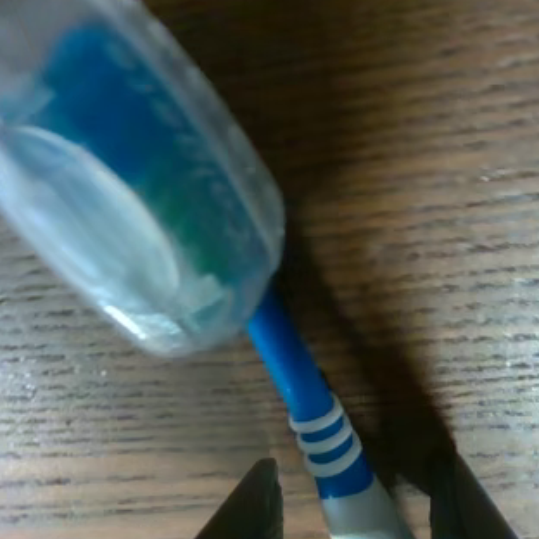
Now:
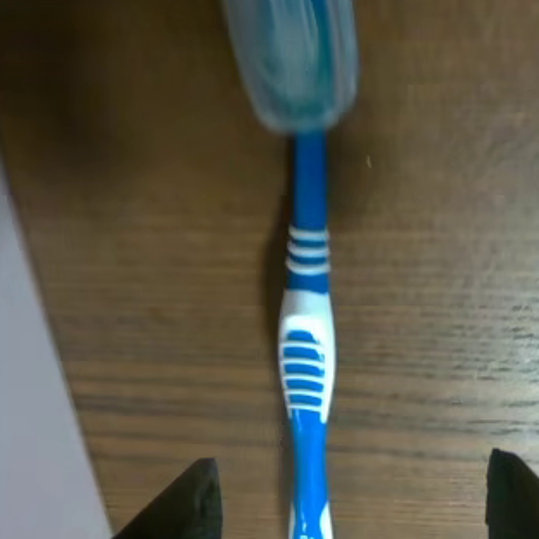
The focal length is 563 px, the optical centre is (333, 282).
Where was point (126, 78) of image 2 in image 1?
out of view
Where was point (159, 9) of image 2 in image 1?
out of view
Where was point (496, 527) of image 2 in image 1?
on the gripper
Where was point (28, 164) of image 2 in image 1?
out of view
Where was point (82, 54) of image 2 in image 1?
out of view
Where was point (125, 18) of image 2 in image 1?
out of view
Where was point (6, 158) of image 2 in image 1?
out of view
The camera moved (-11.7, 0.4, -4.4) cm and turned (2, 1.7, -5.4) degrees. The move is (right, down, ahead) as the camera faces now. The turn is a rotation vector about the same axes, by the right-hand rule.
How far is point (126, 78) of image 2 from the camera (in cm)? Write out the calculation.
Match in image 1: out of view, so can't triangulate
Depth ≈ 11.4 cm
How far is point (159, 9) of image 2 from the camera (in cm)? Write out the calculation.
Match in image 1: out of view, so can't triangulate
Depth ≈ 10.7 cm
